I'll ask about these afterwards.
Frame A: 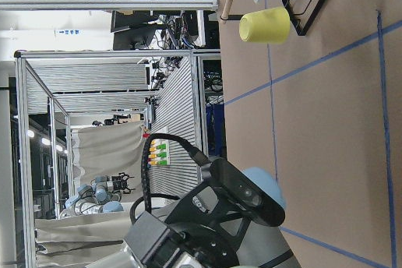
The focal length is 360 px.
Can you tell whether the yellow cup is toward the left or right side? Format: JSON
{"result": "right"}

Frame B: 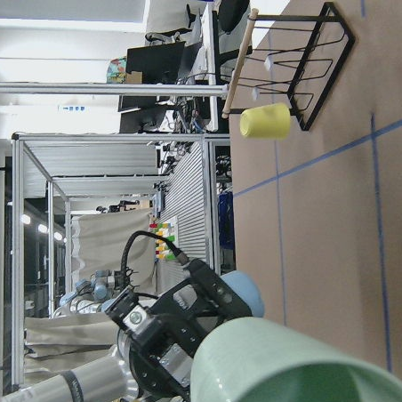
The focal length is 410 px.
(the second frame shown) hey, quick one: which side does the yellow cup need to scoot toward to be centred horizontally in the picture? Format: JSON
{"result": "left"}

